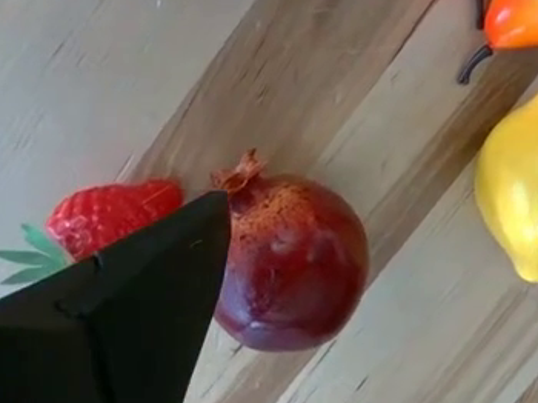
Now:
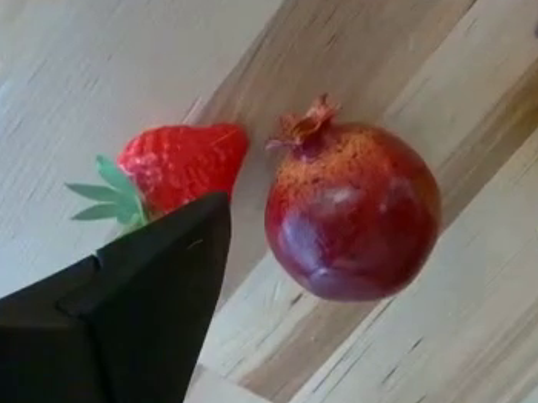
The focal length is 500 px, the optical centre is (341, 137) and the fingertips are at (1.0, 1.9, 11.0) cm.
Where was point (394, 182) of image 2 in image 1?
[319, 235]
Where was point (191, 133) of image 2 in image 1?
[122, 192]
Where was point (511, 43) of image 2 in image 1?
[434, 90]
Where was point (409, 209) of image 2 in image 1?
[335, 261]
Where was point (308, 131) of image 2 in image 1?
[236, 187]
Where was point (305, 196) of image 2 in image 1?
[233, 251]
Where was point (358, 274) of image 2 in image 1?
[289, 326]
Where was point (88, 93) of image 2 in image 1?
[17, 154]
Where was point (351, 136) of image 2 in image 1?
[277, 190]
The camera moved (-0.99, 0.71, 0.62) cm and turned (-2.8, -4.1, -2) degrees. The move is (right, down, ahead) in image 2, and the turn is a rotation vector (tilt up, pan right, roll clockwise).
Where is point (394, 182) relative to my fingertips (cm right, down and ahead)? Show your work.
Match in image 1: (319, 235)
Lens distortion: small
With the camera's turn undone = (319, 235) rotated by (2.8, 4.1, 2) degrees = (352, 210)
Shift in x = 352 - 394 = -42 px
Pixels from centre = 352 - 341 = 11 px
Depth = (focal length * move right - pixels from centre * move ahead) / shift = (500 * (-0.99) - 11 * 0.62) / (-42) = (-495 - 6.82) / (-42) = -501.82 / (-42) = 11.9 cm
Right of the camera = (x - centre x) * depth / focal length = (394 - 341) * 11.9 / 500 = 1.3 cm
Down from the camera = (y - centre y) * depth / focal length = (182 - 137) * 11.9 / 500 = 1.1 cm
Offset = (right, down, depth) - fingertips = (1.3, 1.1, 11.9) - (1.0, 1.9, 11.0) = (0.3, -0.8, 0.9) cm
Between the fingers? maybe
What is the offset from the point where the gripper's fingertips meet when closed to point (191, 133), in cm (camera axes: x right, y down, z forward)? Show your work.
Match in image 1: (122, 192)
Lens distortion: small
With the camera's turn undone = (122, 192) rotated by (2.8, 4.1, 2) degrees = (163, 159)
Shift in x = 163 - 191 = -28 px
Pixels from centre = 163 - 341 = -178 px
Depth = (focal length * move right - pixels from centre * move ahead) / shift = (500 * (-0.99) - (-178) * 0.62) / (-28) = (-495 - (-110.36)) / (-28) = -384.64 / (-28) = 13.7 cm
Right of the camera = (x - centre x) * depth / focal length = (191 - 341) * 13.7 / 500 = -4.1 cm
Down from the camera = (y - centre y) * depth / focal length = (133 - 137) * 13.7 / 500 = -0.1 cm
Offset = (right, down, depth) - fingertips = (-4.1, -0.1, 13.7) - (1.0, 1.9, 11.0) = (-5.1, -2.0, 2.7) cm
Between the fingers? no
